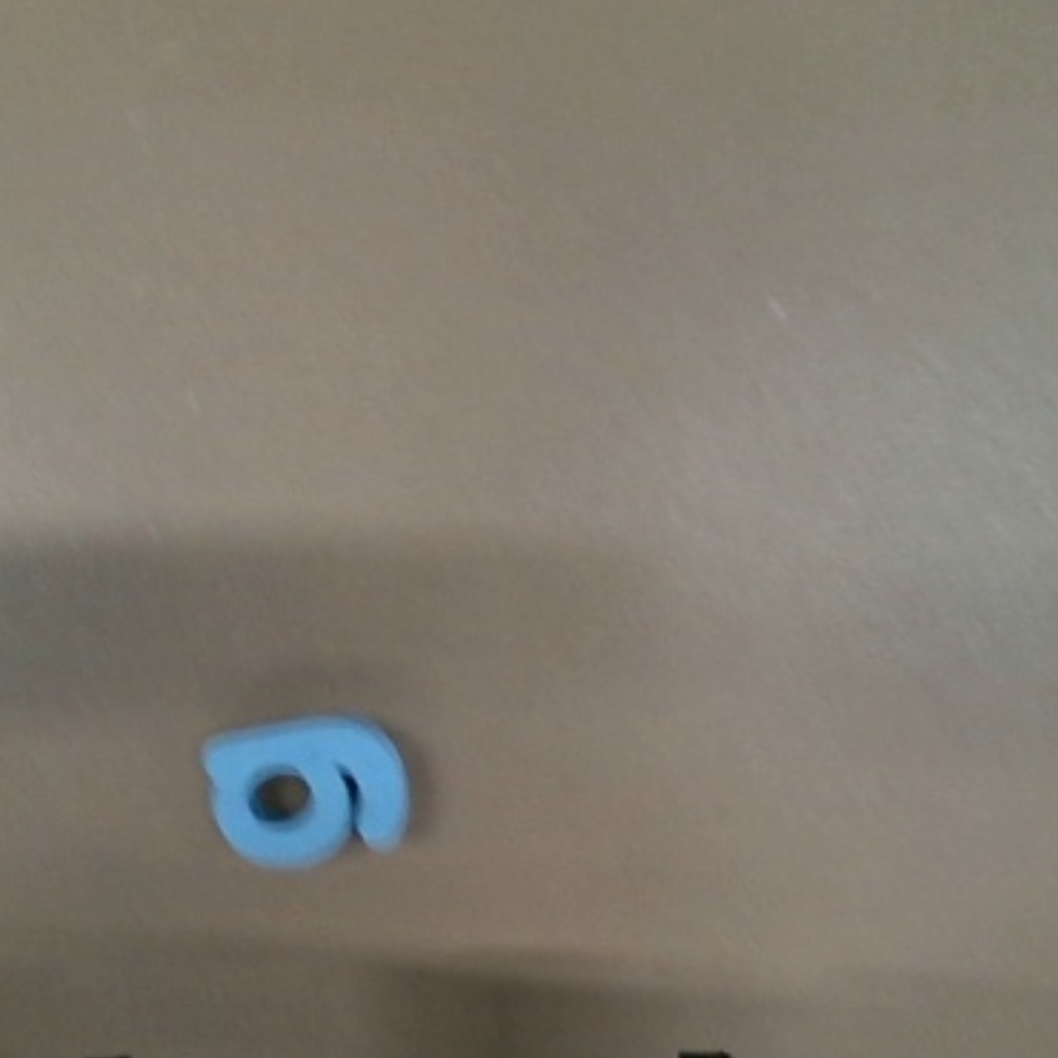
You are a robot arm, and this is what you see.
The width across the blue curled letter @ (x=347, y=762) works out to 3.3 cm.
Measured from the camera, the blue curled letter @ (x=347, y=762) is 18.9 cm away.
